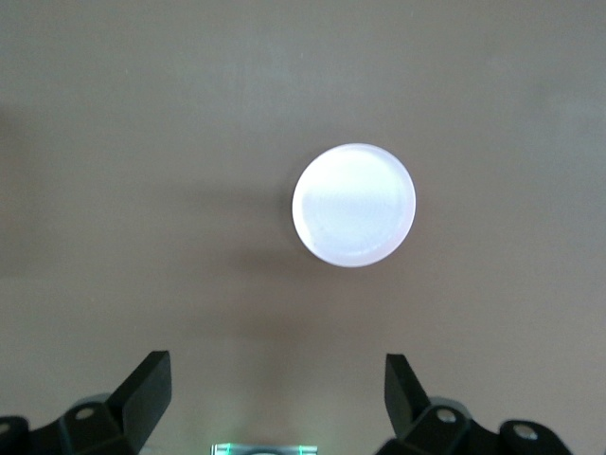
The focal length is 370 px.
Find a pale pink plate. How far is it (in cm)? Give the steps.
Pixel: (353, 205)
Opposite edges: (292, 205), (416, 205)
Apparent span = 416 - 292 = 124 px
Actual span ≈ 18.8 cm
Depth = focal length × actual span / apparent span = 370 × 18.8 / 124 = 56.1 cm
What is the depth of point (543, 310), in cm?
63.0
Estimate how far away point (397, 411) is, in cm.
13.1
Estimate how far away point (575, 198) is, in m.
0.58
